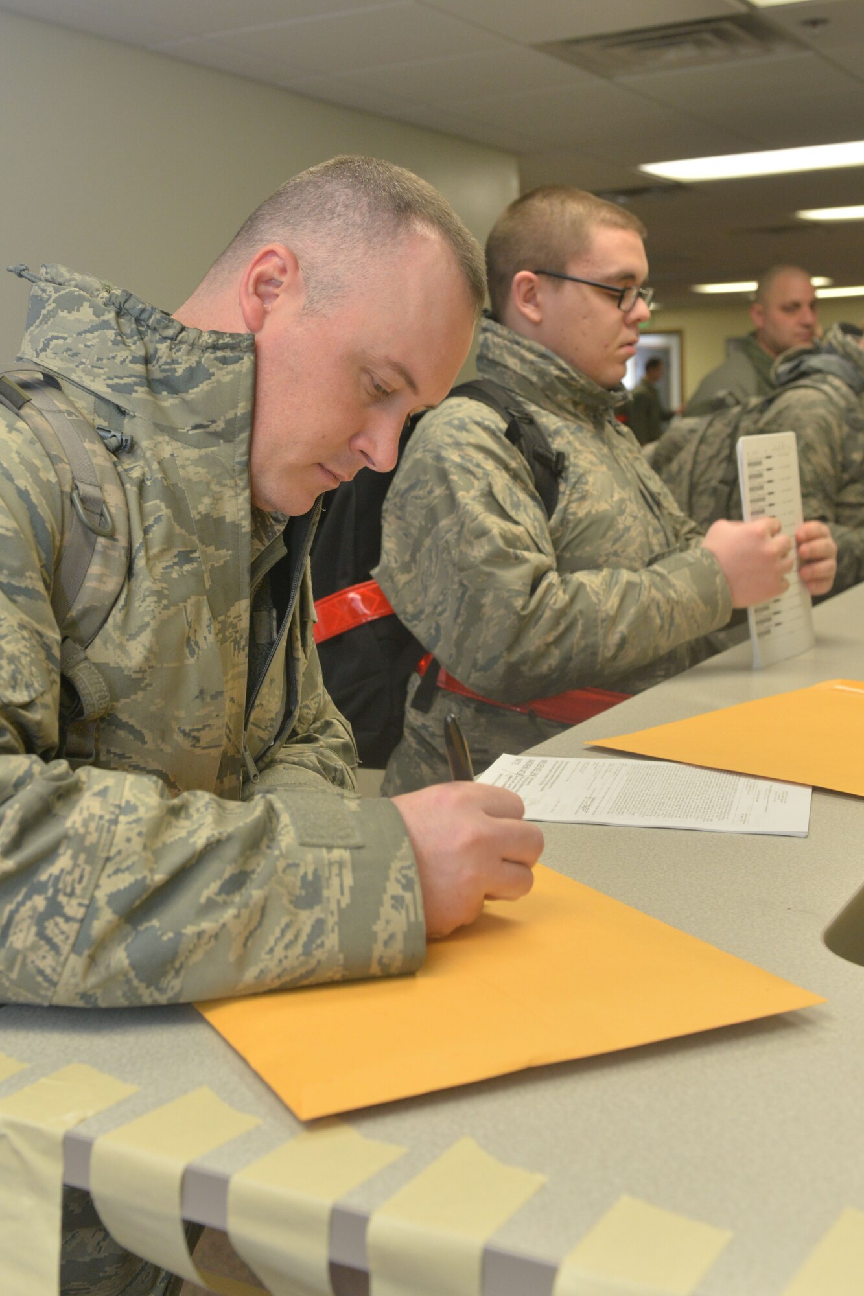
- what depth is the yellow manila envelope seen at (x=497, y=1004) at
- about 97.2 centimeters
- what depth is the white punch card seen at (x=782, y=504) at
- about 173.4 centimeters
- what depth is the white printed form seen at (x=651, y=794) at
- about 126.7 centimeters
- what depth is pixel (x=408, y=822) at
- about 102.5 centimeters
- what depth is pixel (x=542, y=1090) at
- about 92.6 centimeters
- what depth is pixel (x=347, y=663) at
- about 182.3 centimeters
